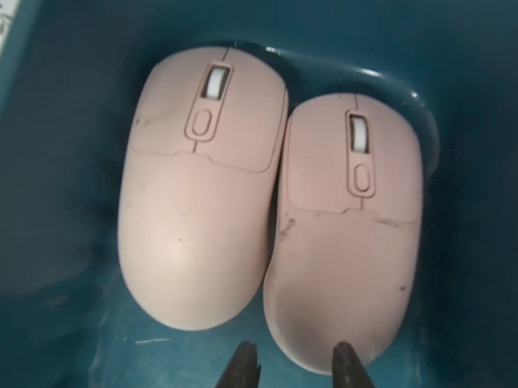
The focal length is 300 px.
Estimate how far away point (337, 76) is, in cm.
15.6
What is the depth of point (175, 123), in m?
0.11
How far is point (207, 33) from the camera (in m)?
0.14
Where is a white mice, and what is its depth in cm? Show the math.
Pixel: (210, 115)
Endpoints: (181, 329), (217, 47)
Span in pixels = sqrt((217 - 181)^2 + (329 - 47)^2) = 284 px
Actual span: about 10.4 cm
Depth = focal length * actual span / span in pixels = 300 * 10.4 / 284 = 11.0 cm
